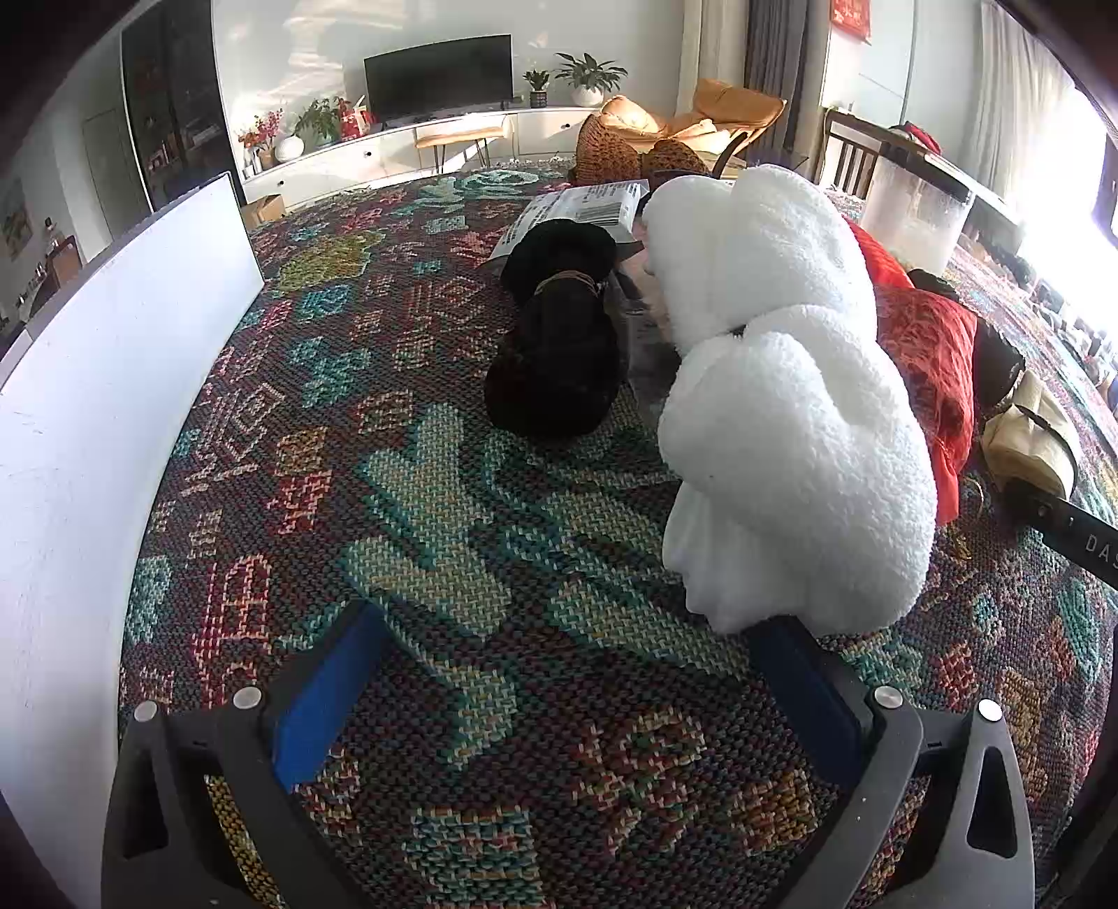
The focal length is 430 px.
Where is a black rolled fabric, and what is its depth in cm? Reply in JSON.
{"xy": [559, 336], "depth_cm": 12.9}
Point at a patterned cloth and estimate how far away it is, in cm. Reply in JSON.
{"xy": [434, 531], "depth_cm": 12.7}
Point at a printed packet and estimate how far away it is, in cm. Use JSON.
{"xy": [579, 209], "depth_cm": 21.0}
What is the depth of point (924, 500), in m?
0.065
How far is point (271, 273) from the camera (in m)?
0.259
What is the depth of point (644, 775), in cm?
8.7
